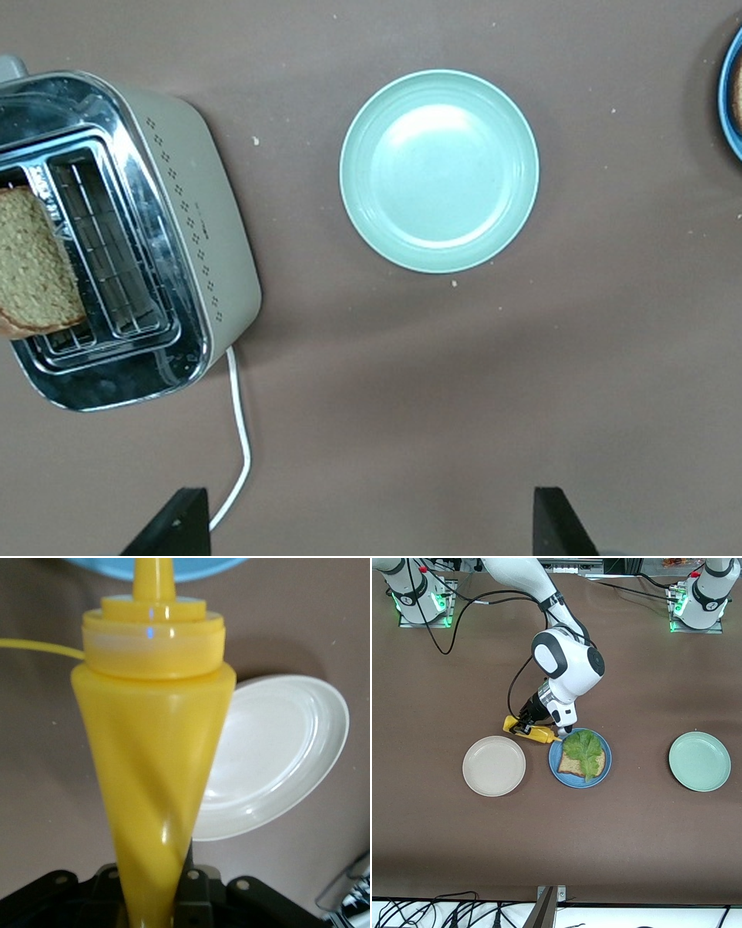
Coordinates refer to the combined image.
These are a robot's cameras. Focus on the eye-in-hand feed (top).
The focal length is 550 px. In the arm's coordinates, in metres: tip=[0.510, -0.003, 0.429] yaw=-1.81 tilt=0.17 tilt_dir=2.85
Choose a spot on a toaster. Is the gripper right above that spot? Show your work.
Toaster: pixel (198, 228)
Spot straight below the gripper: (402, 245)
Error right in the image ≈ -0.163 m
Error up in the image ≈ 0.040 m
Image right, in the arm's axes = (cos(yaw), sin(yaw)) = (cos(-1.81), sin(-1.81)) = (-0.237, -0.972)
Image up, in the arm's axes = (-sin(yaw), cos(yaw)) = (0.972, -0.237)
Move = error right × image right + error up × image up = -0.163 × (-0.237, -0.972) + 0.040 × (0.972, -0.237) = (0.078, 0.149) m
Goal = tip + move = (0.510, -0.003) + (0.078, 0.149) = (0.588, 0.146) m
Distance to move = √(0.078² + 0.149²) = 0.168 m
Lined up (within 0.02 m)? 0.168 ≥ 0.02, so no
